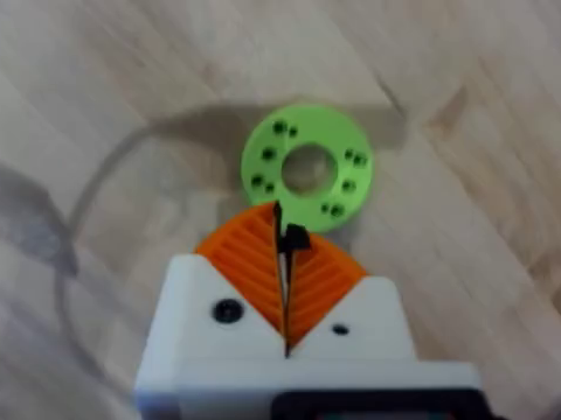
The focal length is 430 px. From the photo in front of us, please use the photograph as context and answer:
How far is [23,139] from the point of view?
0.27 m

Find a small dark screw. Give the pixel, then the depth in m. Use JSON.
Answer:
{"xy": [295, 238], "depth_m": 0.179}

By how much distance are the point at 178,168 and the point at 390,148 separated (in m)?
0.15

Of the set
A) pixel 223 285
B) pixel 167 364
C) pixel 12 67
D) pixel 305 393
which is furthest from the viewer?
pixel 12 67

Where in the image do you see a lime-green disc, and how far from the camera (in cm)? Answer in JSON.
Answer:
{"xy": [307, 166], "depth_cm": 29.2}

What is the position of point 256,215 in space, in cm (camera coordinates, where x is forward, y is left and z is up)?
(18.1, 1.0, -0.2)

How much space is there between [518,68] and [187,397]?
12.26 inches

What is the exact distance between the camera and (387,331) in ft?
0.47

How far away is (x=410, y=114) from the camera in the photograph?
0.30 m

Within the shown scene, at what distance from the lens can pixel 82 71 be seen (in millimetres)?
264

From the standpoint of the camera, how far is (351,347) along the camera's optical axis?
0.444 feet

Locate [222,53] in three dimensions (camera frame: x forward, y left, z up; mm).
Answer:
(274, 37, 101)

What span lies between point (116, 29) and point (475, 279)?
1.015 ft

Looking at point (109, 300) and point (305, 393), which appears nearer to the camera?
point (305, 393)

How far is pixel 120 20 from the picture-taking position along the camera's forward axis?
0.859 ft

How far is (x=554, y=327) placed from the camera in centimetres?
35.1

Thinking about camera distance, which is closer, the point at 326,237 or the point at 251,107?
the point at 251,107

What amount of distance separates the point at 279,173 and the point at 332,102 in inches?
2.49

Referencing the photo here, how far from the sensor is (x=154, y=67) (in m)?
0.27
